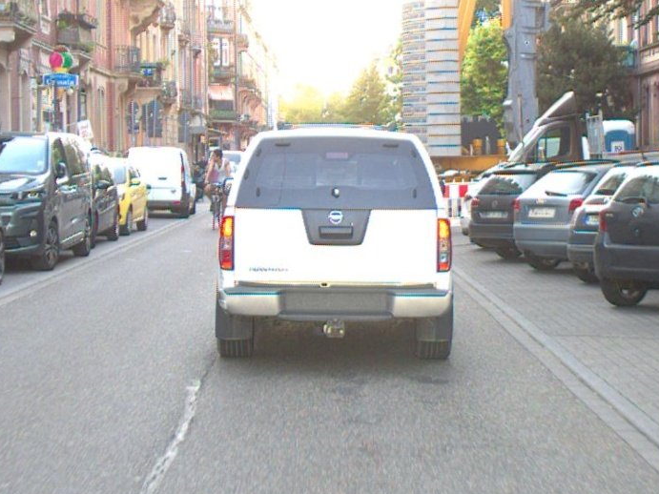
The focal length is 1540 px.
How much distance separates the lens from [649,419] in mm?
9374

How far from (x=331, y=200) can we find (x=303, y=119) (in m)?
1.68

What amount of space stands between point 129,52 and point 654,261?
144ft

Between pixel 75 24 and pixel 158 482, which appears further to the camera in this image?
pixel 75 24

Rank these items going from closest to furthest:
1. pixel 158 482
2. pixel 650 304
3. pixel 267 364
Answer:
pixel 158 482 < pixel 267 364 < pixel 650 304

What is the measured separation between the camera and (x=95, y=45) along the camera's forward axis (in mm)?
47443

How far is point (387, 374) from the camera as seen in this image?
445 inches

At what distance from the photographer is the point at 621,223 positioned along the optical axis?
615 inches

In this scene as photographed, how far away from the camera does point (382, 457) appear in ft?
27.0

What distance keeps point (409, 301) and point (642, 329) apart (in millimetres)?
3423

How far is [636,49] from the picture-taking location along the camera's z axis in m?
58.6

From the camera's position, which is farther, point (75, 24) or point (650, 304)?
point (75, 24)

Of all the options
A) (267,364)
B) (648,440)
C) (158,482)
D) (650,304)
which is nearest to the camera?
(158,482)

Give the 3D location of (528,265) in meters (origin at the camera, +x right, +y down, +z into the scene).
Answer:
(2.84, 0.25, 21.91)

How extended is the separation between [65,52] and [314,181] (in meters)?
30.8

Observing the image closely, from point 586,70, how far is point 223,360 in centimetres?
4598

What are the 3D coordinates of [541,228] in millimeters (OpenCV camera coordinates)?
(2886, -243, 20876)

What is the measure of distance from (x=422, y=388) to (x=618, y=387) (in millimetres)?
1339

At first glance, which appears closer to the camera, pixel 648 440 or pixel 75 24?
pixel 648 440

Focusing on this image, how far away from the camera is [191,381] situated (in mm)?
10975

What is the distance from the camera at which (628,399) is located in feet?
33.2

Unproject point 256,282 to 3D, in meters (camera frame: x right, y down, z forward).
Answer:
(-0.53, 0.24, 11.19)

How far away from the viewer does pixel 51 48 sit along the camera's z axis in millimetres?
43900
